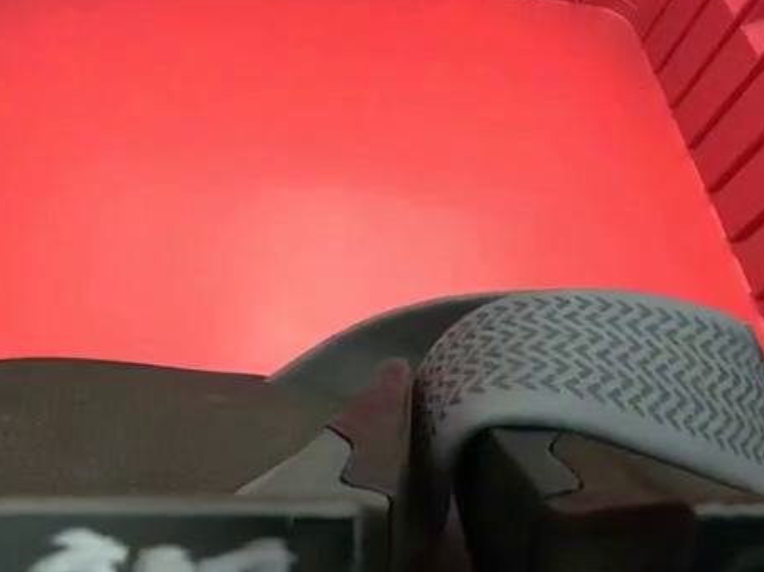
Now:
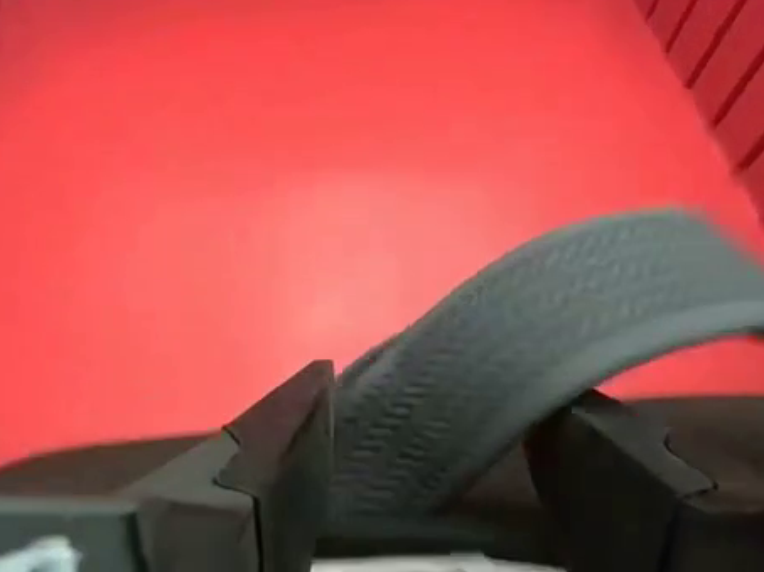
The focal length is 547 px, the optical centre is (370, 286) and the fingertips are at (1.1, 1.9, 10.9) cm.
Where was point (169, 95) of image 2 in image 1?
[147, 72]
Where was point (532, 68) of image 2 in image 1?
[536, 104]
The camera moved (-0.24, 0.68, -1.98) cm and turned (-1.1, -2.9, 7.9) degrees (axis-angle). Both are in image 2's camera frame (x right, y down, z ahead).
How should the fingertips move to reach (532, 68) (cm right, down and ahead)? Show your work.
Same point in image 1: (536, 104)
Lens distortion: small
With the camera's turn undone = (536, 104) rotated by (1.1, 2.9, -7.9) degrees = (540, 66)
Disparity in x = 540 - 532 = 8 px, too small to triangulate
Estimated depth: about 29.4 cm
Right of the camera = (x - centre x) * depth / focal length = (532 - 370) * 29.4 / 547 = 8.7 cm
Down from the camera = (y - centre y) * depth / focal length = (68 - 286) * 29.4 / 547 = -11.7 cm
Offset = (right, down, depth) - fingertips = (8.7, -11.7, 29.4) - (1.1, 1.9, 10.9) = (7.6, -13.6, 18.5) cm
Between the fingers? no
